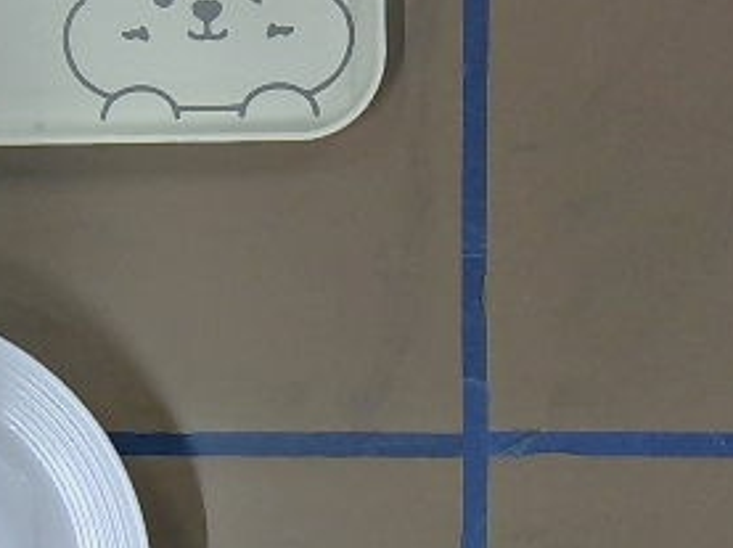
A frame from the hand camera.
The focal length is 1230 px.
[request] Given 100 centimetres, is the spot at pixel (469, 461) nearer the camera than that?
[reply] Yes
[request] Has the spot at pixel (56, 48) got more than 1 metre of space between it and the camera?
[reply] No
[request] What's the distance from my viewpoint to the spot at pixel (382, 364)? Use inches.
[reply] ~20 inches
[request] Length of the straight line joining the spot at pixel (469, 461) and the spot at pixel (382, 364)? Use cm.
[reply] ~5 centimetres
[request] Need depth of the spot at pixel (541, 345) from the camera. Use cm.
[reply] ~50 centimetres
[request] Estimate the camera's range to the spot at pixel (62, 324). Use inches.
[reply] ~20 inches
